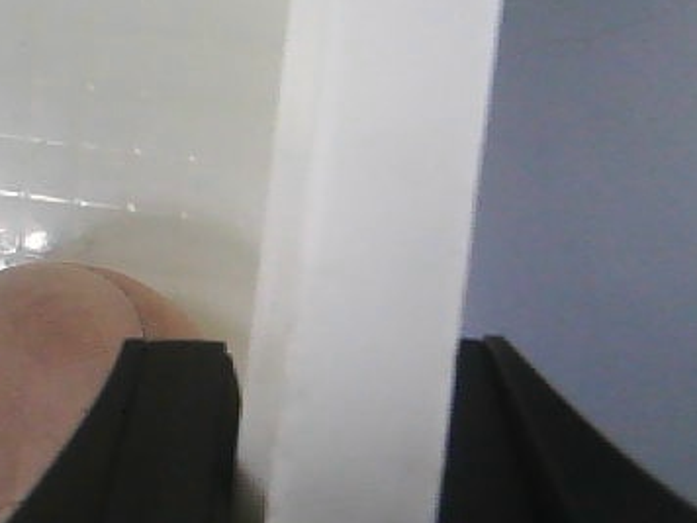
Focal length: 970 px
Operator: Q: distance between the point at (404, 243) and the point at (292, 361) in m? Answer in JSON.
Robot: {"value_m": 0.015}
Operator: Q: distance between the point at (376, 271) and the point at (139, 132) in m? Answer in JSON.
Robot: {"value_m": 0.239}
Operator: Q: distance between the point at (425, 108) and the point at (110, 59) in m? Answer in JSON.
Robot: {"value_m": 0.242}
Operator: What's the z-distance of the point at (376, 271) from the camera in m? Answer in JSON.
Robot: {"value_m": 0.089}
Operator: Is the point at (292, 361) farther from the camera than the point at (139, 132)? Answer in JSON.
Robot: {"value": false}
